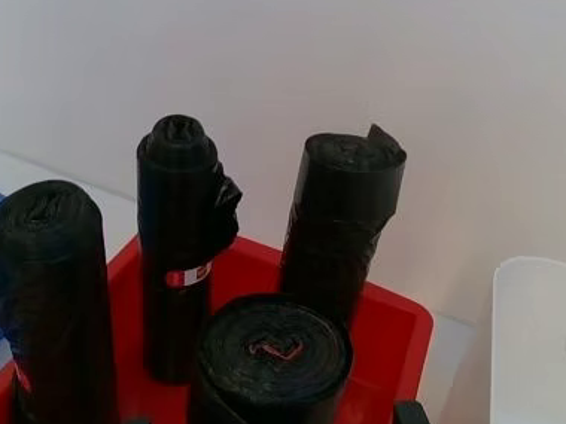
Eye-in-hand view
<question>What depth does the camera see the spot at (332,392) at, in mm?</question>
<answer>160</answer>
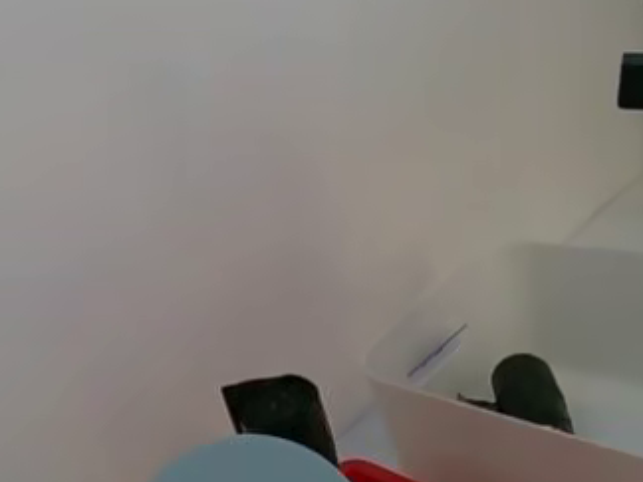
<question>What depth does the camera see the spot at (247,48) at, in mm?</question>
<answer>497</answer>
